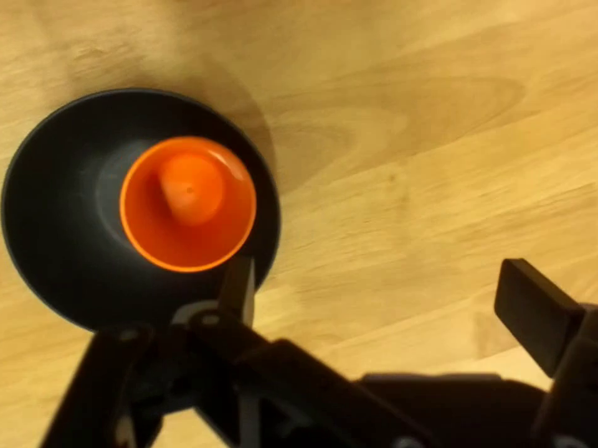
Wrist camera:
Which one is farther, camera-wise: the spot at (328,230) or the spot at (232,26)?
The spot at (328,230).
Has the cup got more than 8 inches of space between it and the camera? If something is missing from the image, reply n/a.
Yes.
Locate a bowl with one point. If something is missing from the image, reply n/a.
(55,212)
